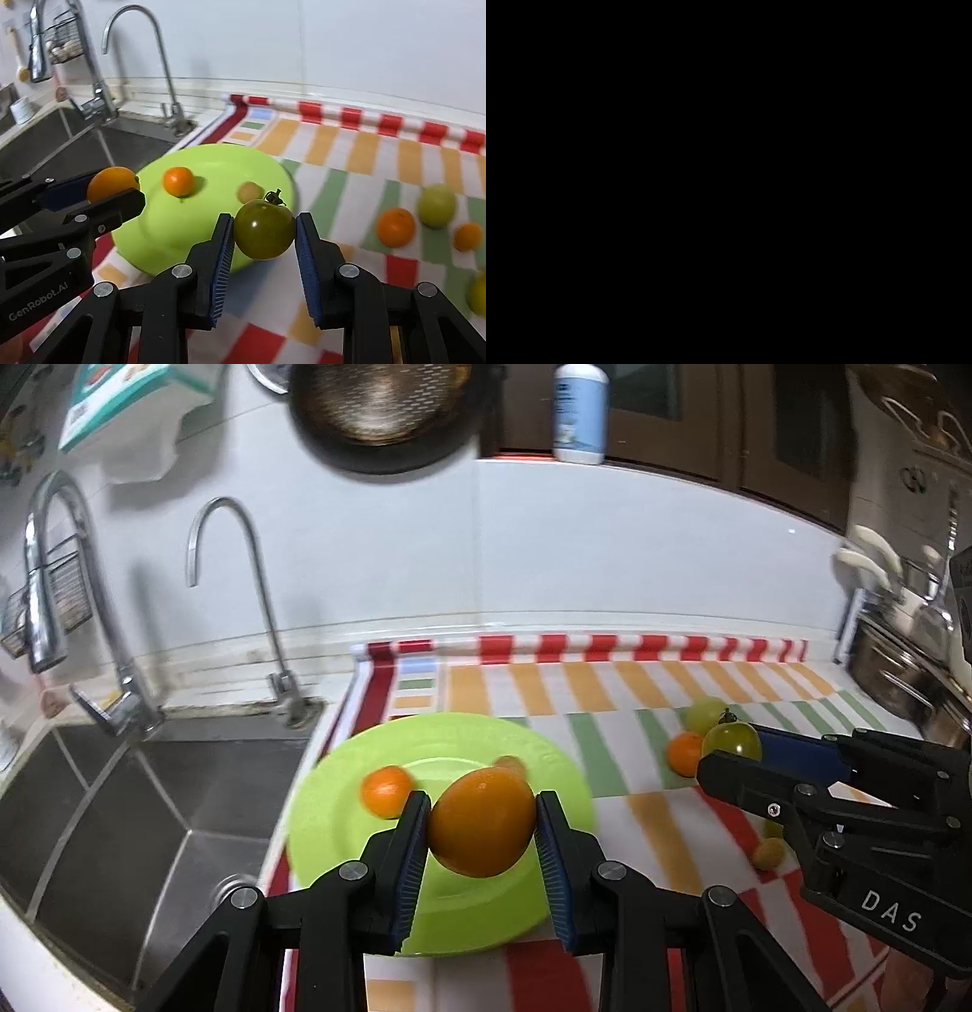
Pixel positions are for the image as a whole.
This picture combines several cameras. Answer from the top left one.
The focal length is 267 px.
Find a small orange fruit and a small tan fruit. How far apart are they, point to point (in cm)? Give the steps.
Small orange fruit: pixel (178, 180), depth ≈ 30.5 cm
Small tan fruit: pixel (248, 190), depth ≈ 29.2 cm
Offset across the image ≈ 8.5 cm
Depth offset = 30.5 - 29.2 = 1.3 cm
Total distance = √(offset across the image² + depth offset²) = √(8.5² + 1.3²) = 8.6 cm
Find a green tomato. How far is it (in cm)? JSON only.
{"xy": [264, 228], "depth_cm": 11.0}
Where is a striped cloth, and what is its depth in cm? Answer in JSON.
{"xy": [346, 162], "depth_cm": 35.9}
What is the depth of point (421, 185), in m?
0.303
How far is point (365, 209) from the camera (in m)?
0.285
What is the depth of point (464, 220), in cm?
24.3
